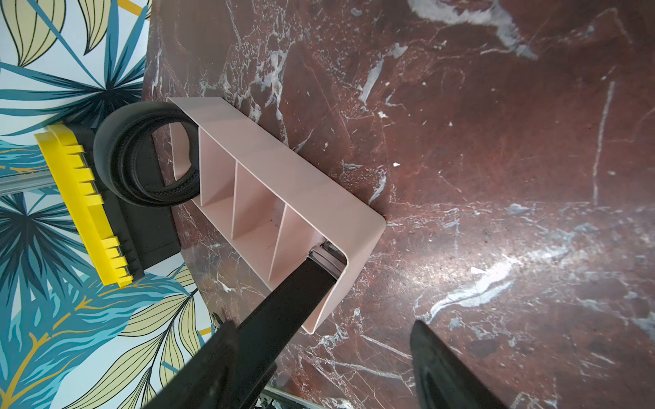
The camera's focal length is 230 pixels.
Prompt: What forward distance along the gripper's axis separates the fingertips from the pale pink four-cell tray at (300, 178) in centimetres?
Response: 15.2 cm

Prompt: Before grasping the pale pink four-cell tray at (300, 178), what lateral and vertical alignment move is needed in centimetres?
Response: left: 2.3 cm, then up: 0.5 cm

